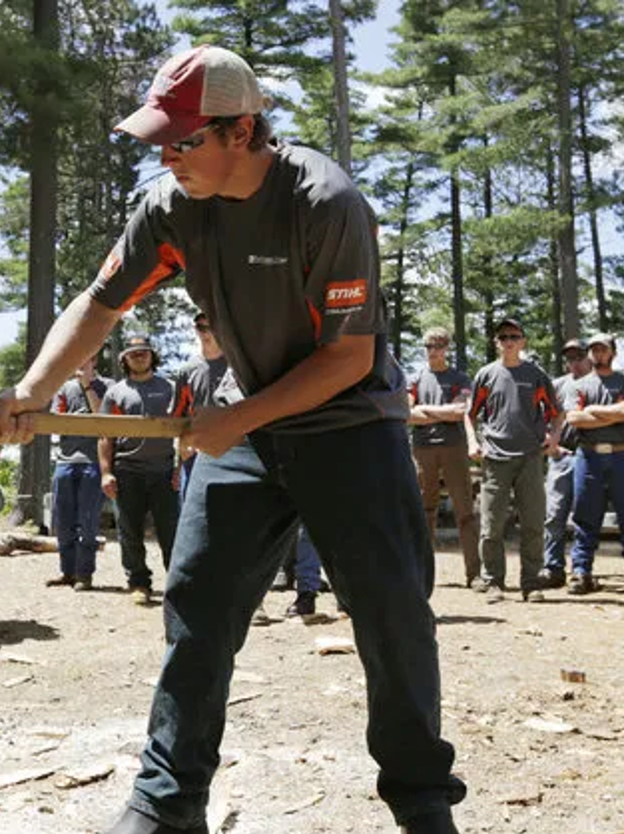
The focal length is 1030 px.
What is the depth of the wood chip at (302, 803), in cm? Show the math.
Endpoints: (282, 814), (324, 793)
True size ≈ 16.2 cm
Size in the image = √((324 − 282)² + (814 − 793)²) = 47 px
Distance = focal length × true size / size in the image = 1030 × 16.2 / 47 = 355.0 cm
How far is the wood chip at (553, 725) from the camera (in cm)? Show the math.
Endpoints: (522, 722), (577, 729)
True size ≈ 24.9 cm
Size in the image = √((577 − 522)² + (729 − 722)²) = 55 px
Distance = focal length × true size / size in the image = 1030 × 24.9 / 55 = 466.3 cm
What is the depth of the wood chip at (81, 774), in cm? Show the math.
Endpoints: (54, 783), (115, 769)
True size ≈ 22.8 cm
Size in the image = √((115 − 54)² + (783 − 769)²) = 63 px
Distance = focal length × true size / size in the image = 1030 × 22.8 / 63 = 372.8 cm
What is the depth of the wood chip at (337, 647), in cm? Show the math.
Endpoints: (313, 648), (355, 645)
True size ≈ 25.3 cm
Size in the image = √((355 − 313)² + (648 − 645)²) = 42 px
Distance = focal length × true size / size in the image = 1030 × 25.3 / 42 = 620.5 cm
